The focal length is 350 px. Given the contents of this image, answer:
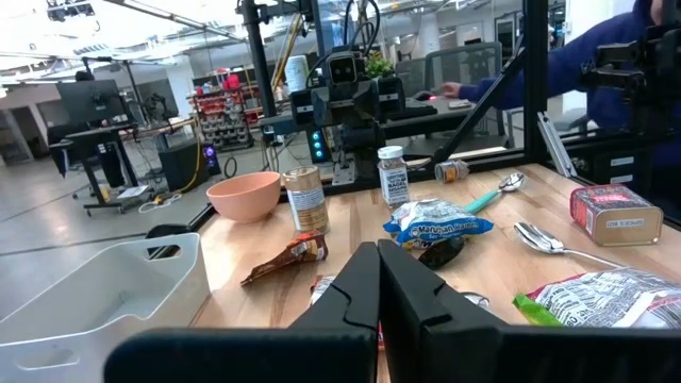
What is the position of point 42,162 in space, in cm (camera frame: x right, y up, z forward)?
(-457.1, 49.5, 516.3)

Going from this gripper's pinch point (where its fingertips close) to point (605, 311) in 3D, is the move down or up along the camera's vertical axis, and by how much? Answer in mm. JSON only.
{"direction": "down", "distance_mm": 69}

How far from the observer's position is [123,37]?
4.574m

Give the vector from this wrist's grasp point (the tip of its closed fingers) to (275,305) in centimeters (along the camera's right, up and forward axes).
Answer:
(-9.3, -11.5, 30.7)

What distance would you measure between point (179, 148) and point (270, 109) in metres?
3.592

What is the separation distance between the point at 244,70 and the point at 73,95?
2.191 m

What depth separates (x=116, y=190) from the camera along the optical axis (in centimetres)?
426.3

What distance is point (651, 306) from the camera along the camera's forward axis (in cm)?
24.3

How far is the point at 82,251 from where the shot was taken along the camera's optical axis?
3.060 meters

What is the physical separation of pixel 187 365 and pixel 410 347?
0.148 ft

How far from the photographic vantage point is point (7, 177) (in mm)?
4871

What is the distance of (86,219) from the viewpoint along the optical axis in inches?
154.19

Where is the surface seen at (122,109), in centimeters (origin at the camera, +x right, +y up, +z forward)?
(-252.6, 98.3, 390.8)

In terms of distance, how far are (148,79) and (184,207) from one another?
237.8 cm

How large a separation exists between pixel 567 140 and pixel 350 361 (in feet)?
2.930

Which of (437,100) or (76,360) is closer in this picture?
(76,360)

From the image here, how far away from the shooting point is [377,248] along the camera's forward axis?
98mm

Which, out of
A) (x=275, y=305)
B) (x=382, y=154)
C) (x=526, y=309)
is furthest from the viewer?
(x=382, y=154)

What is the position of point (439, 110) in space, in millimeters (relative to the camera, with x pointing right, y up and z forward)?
(343, 302, 1226)

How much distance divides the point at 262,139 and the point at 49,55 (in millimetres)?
5043

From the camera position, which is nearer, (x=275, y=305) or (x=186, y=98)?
(x=275, y=305)

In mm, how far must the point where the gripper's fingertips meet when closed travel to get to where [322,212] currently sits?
467

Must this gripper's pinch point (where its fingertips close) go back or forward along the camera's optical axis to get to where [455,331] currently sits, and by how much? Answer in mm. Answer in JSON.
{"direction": "back", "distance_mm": 56}

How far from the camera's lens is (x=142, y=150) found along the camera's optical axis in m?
4.677

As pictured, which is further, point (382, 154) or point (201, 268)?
point (382, 154)

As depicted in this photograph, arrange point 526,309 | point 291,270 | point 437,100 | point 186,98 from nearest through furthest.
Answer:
point 526,309 → point 291,270 → point 437,100 → point 186,98

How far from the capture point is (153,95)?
4.667 metres
